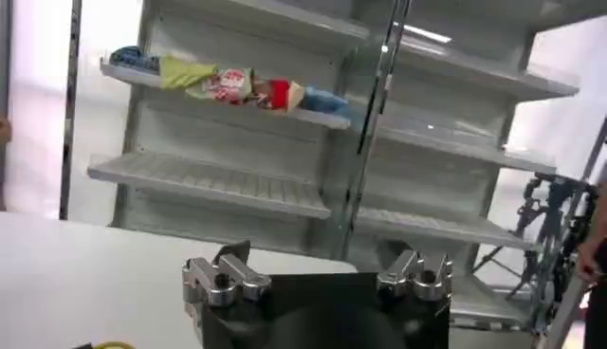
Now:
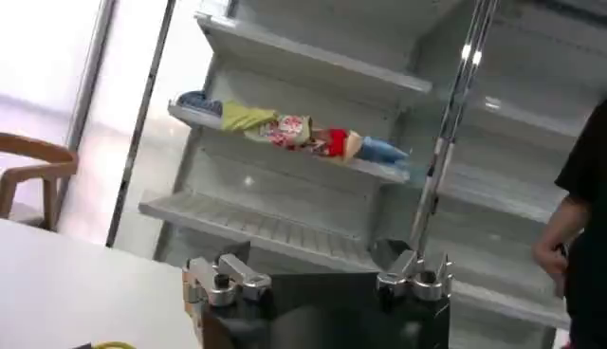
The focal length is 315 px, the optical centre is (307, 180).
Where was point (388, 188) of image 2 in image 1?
[334, 133]
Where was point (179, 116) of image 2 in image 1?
[115, 75]
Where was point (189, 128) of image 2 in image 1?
[128, 85]
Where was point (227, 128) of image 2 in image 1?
[167, 86]
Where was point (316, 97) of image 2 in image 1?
[259, 44]
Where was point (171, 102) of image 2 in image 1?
[103, 61]
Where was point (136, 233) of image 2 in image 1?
[90, 197]
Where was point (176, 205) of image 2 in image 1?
[128, 166]
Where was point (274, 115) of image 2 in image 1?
[214, 70]
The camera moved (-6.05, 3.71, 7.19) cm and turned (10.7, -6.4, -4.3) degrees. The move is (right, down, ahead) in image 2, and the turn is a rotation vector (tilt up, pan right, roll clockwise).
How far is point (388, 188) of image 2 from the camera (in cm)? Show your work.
Same point in image 1: (334, 133)
Lens distortion: small
Without the rotation = (334, 133) rotated by (-10.7, 6.4, 4.3) degrees = (371, 195)
Parallax in x = 371 - 388 = -17 px
Pixels from centre = 371 - 307 = 64 px
Depth = (focal length * move right - pixels from centre * move ahead) / parallax = (315 * (-6.05) - 64 * 7.19) / (-17) = (-1905.75 - 460.16) / (-17) = -2365.91 / (-17) = 139.2 cm
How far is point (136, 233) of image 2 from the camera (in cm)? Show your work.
Same point in image 1: (90, 197)
Lens distortion: small
Without the rotation = (90, 197) rotated by (-10.7, 6.4, 4.3) degrees = (132, 240)
Parallax in y = 240 - 233 = 7 px, too small to triangulate
Depth by eye: about 120.8 cm
